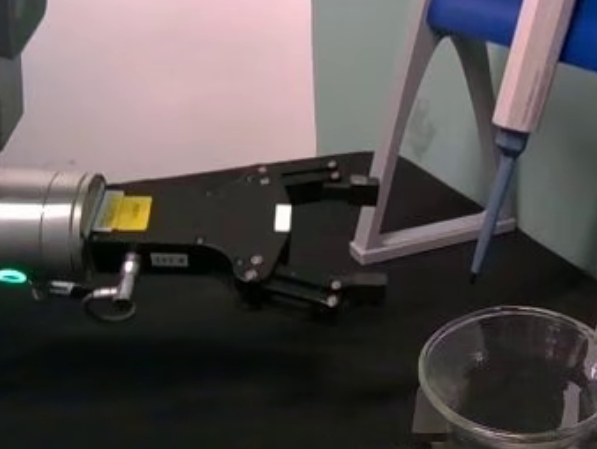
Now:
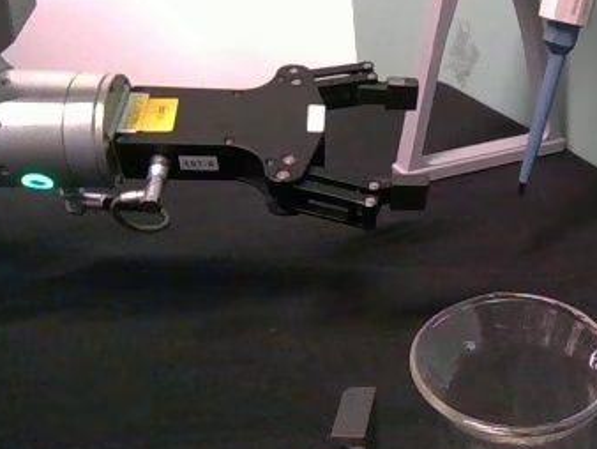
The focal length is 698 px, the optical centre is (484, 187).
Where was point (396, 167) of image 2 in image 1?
[354, 245]
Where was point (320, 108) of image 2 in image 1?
[287, 207]
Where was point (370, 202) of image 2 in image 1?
[332, 301]
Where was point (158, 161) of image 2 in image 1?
[130, 259]
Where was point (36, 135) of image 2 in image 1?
[14, 234]
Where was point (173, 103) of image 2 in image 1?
[147, 201]
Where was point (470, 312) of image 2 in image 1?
moved
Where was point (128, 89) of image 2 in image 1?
[104, 187]
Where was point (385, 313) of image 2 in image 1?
[341, 398]
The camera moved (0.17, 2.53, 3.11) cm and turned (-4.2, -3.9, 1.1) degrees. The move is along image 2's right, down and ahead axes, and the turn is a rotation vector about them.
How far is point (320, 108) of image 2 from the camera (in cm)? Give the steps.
Match in image 1: (287, 207)
Lens distortion: small
Corrected for the turn = (287, 207) rotated by (4.2, 3.9, -1.1) degrees = (337, 159)
Parallax in y = 159 - 108 = 51 px
Pixels from centre = 159 - 187 = -28 px
Depth = (focal length · move down - pixels from centre · move ahead) / parallax = (698 · 2.53 - (-28) · 3.11) / 51 = (1765.94 - (-87.08)) / 51 = 1853.02 / 51 = 36.3 cm
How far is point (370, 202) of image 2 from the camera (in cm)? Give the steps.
Match in image 1: (332, 301)
Lens distortion: small
Corrected for the turn = (332, 301) rotated by (4.2, 3.9, -1.1) degrees = (384, 250)
Parallax in y = 250 - 202 = 48 px
Pixels from centre = 250 - 187 = 63 px
Depth = (focal length · move down - pixels from centre · move ahead) / parallax = (698 · 2.53 - 63 · 3.11) / 48 = (1765.94 - 195.93) / 48 = 1570.01 / 48 = 32.7 cm
